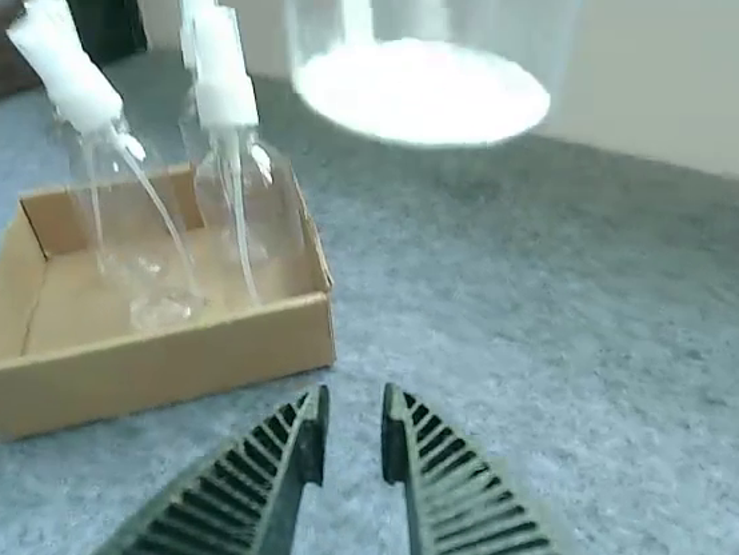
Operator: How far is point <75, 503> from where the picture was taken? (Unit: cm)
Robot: It's 23.1 centimetres away.
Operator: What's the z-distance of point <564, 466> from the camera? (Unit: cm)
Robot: About 23.1 centimetres.
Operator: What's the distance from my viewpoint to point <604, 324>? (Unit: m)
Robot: I'd estimate 0.292 metres.
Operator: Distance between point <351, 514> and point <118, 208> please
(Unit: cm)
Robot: Just about 17.3 centimetres.
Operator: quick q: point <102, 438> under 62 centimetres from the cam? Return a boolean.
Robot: true
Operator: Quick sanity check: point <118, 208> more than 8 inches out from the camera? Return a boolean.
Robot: true
